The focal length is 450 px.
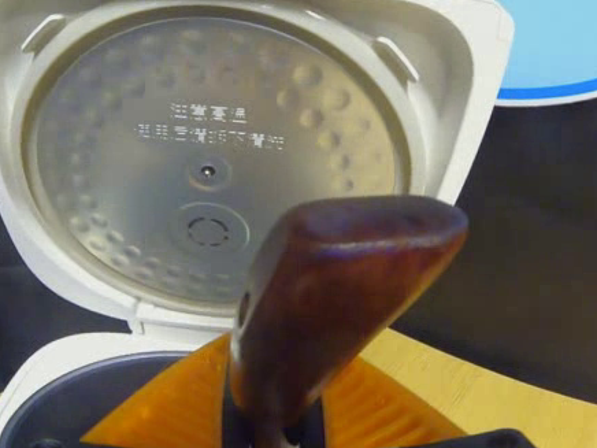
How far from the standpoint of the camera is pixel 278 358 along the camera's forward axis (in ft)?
0.283

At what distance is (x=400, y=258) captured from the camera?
6.9cm

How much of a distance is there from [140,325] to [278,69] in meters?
0.195

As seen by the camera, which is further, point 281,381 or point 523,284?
point 523,284

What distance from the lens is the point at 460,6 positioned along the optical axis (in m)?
0.127

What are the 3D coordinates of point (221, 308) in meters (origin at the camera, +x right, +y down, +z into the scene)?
(-0.043, 0.056, 0.248)

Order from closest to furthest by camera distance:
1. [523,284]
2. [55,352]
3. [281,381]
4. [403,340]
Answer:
1. [281,381]
2. [55,352]
3. [523,284]
4. [403,340]

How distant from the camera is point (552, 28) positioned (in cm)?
16.9

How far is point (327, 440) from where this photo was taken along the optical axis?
0.089m

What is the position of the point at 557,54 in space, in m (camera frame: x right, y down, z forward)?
(0.131, -0.086, 0.176)

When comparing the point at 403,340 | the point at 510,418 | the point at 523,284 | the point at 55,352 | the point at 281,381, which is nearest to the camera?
the point at 281,381

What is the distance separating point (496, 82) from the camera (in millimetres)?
147

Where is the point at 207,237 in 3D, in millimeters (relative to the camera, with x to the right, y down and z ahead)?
(-43, 8, 209)

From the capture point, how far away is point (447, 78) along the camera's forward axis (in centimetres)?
15.2

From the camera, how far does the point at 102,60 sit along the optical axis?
146mm

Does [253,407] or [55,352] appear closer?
[253,407]

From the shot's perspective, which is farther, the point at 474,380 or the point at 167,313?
the point at 474,380

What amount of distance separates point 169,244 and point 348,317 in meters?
0.156

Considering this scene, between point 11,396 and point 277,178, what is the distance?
0.205 metres

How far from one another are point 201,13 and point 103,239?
5.52 inches

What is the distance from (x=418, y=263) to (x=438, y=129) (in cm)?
11.5

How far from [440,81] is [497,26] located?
0.033 m

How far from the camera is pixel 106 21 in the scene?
0.131m
